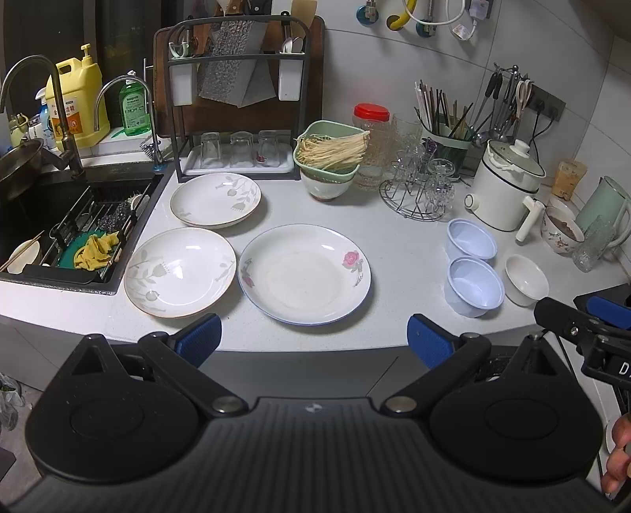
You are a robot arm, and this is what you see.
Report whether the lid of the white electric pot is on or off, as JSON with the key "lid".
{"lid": "on"}
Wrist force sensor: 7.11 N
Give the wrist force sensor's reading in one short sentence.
The wrist force sensor reads 7.11 N.
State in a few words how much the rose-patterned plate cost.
Can't tell from the photo
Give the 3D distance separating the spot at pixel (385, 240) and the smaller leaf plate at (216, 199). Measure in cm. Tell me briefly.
~35.8 centimetres
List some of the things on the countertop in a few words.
Plates, bowls, glasses, electric pot, jar, utensils
